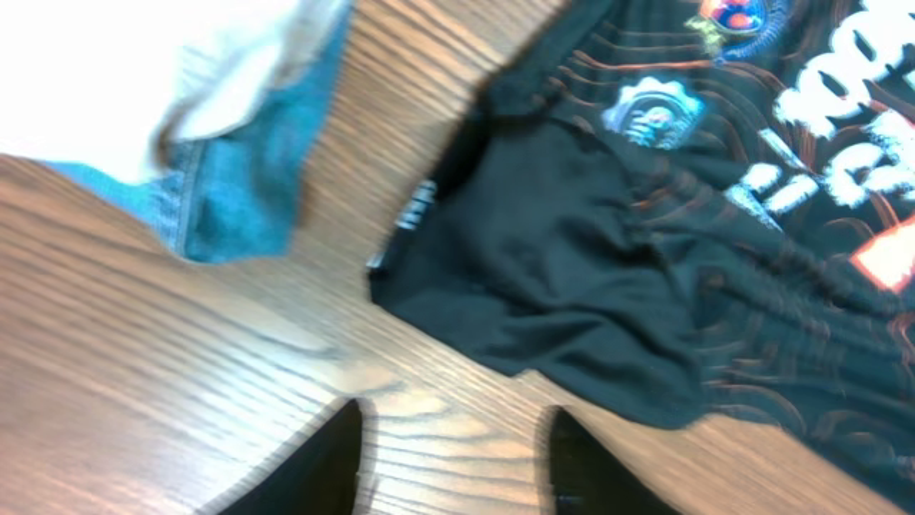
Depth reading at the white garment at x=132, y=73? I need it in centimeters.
11.4 centimeters from the camera.
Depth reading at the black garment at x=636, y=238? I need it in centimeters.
23.4 centimeters from the camera.
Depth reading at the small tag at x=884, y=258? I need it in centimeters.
25.0 centimeters from the camera.
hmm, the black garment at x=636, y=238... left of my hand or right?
Going by the photo, right.
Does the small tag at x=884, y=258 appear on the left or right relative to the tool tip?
Right, I think.
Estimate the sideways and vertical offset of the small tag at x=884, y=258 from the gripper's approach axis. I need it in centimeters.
The sideways and vertical offset from the gripper's axis to the small tag at x=884, y=258 is 23.2 centimeters right and 3.8 centimeters down.
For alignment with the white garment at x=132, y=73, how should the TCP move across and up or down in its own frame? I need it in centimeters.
Needs 8.0 centimeters left and 6.3 centimeters up to point at the white garment at x=132, y=73.
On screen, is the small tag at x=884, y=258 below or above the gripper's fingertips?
The small tag at x=884, y=258 appears above the gripper's fingertips in the image.
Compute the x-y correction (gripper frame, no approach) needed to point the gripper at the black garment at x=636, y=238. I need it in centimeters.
The alignment correction needed for the black garment at x=636, y=238 in the gripper's frame is 9.0 centimeters right and 2.2 centimeters down.
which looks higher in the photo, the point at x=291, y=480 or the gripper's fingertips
The gripper's fingertips are higher in the photo.
